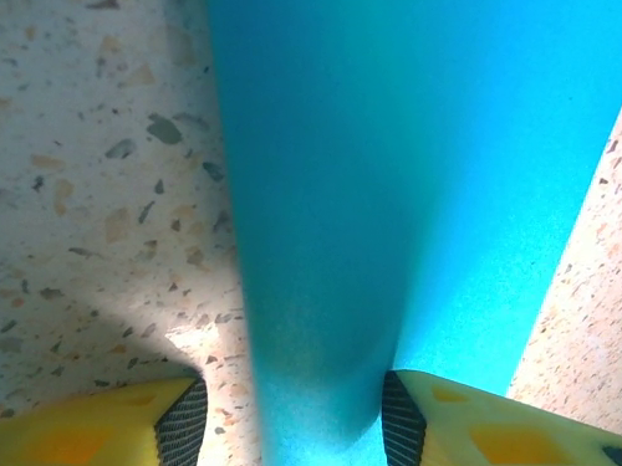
The surface at 567,434 has a depth from the camera of 67 mm.
The surface at 315,358 has a depth from the camera of 98 mm.
The depth of the surface at 610,127 is 109 mm.
In this photo, of the surface at 559,100 and the surface at 319,158, the one closer to the camera is the surface at 319,158.
The straight-line distance between the surface at 559,100 and the surface at 426,65 is 37 mm.
The surface at 350,189 is at a depth of 79 mm.
